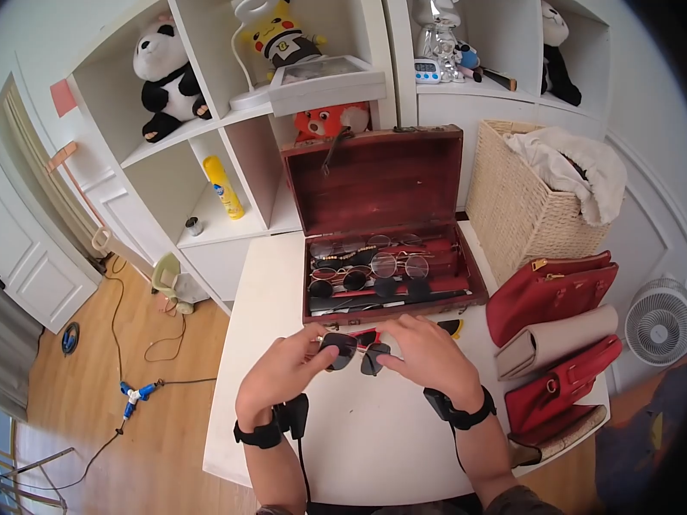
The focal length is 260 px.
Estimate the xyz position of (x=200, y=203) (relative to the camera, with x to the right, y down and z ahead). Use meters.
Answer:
(-0.512, -0.196, 0.833)

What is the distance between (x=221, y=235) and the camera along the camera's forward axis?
77.1 cm

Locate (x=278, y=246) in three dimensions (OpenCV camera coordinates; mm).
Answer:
(-185, -32, 735)

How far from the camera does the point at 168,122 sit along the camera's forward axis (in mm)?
495

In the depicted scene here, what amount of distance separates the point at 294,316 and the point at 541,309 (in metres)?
0.528

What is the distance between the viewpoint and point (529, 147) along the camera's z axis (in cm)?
34.3

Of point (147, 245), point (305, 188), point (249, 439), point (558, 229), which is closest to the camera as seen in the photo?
point (249, 439)

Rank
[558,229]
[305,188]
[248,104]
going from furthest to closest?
[305,188], [248,104], [558,229]

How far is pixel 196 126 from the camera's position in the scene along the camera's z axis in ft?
1.596

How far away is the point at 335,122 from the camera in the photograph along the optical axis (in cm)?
60.1

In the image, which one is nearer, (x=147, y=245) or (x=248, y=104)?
(x=248, y=104)

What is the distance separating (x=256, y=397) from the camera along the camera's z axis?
239mm

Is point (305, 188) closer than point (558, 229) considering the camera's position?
No

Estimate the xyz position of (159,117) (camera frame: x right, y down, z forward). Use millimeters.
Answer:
(-456, -361, 474)

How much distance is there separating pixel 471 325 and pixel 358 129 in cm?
53.8

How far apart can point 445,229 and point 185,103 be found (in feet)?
2.241

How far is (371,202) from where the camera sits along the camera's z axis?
25.09 inches

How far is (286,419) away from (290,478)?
0.101 m

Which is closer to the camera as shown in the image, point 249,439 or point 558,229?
point 249,439

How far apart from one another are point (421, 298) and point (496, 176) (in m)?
0.312

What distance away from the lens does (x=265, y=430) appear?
0.249 m

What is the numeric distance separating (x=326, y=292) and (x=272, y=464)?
35.9cm

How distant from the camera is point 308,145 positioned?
1.496 feet
